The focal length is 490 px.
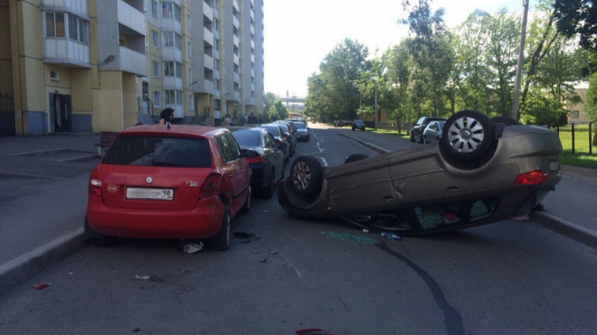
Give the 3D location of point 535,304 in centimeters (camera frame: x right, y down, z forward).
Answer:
(225, 130, 467)

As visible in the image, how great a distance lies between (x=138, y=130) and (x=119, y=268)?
1.78 m

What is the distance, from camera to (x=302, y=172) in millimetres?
8148

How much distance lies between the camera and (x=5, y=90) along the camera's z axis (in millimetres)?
23547

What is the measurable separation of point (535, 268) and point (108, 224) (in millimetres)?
5059

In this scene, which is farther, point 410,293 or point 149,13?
point 149,13

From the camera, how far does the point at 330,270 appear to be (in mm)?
5582

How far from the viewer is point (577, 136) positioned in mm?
25625

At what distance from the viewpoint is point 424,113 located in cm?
7662

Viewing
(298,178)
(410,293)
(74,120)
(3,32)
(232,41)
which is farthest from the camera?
(232,41)

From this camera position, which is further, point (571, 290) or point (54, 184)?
point (54, 184)

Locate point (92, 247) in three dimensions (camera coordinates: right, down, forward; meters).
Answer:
(-2.68, 1.05, 6.40)

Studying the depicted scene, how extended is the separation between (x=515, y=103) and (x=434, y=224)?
49.9 ft

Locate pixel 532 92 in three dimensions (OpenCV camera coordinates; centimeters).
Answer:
(2069, -664, 4356)

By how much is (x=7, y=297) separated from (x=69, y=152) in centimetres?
1397

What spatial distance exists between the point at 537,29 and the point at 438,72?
7.66 meters

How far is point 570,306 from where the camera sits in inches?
183

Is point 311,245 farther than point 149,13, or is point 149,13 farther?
point 149,13

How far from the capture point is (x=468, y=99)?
4922 centimetres

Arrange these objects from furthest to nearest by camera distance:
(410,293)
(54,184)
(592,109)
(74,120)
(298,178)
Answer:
1. (592,109)
2. (74,120)
3. (54,184)
4. (298,178)
5. (410,293)

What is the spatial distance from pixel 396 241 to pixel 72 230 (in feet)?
14.7

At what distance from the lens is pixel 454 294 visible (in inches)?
193

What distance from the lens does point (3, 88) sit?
23.5m
